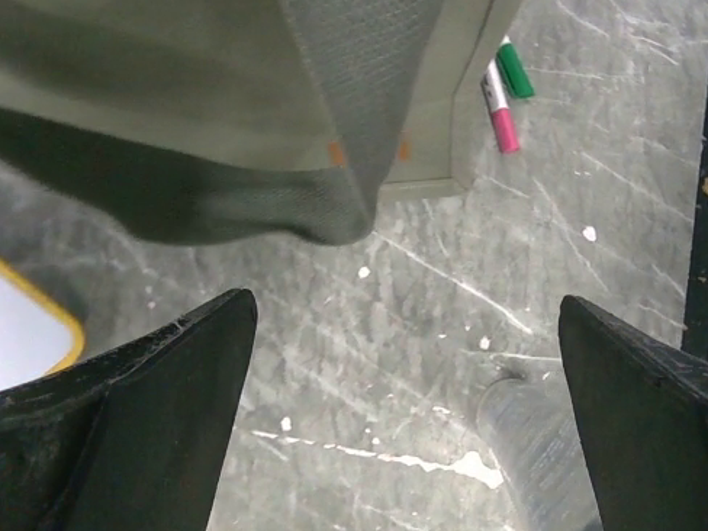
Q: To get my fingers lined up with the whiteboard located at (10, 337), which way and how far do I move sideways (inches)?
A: left by 9.5 inches
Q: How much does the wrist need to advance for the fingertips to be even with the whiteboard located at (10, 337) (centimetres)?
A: around 8.6 centimetres
